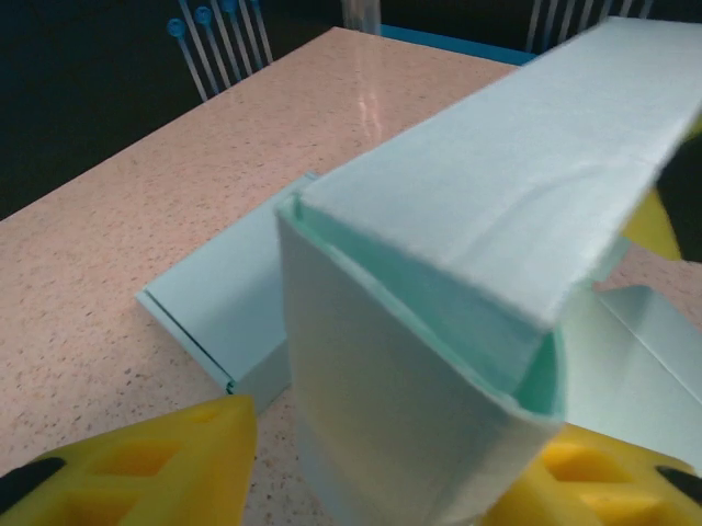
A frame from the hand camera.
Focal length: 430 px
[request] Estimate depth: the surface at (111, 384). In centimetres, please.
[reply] ~27.6 cm
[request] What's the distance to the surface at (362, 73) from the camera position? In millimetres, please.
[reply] ~520 mm
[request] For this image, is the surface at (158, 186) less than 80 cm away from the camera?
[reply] Yes
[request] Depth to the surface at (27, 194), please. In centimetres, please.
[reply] ~41.5 cm
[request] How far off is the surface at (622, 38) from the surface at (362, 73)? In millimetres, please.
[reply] ~447 mm
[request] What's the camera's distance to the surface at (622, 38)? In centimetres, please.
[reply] ~11.2 cm
